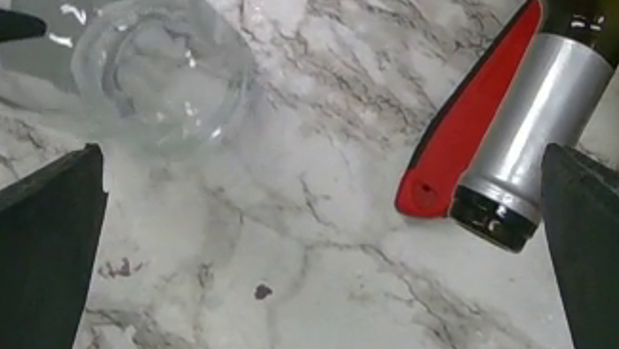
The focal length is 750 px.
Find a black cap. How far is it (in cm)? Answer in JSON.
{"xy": [484, 216], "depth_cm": 23.4}
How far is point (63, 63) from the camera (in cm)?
27.0
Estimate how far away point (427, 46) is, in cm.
42.0
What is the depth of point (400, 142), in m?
0.409
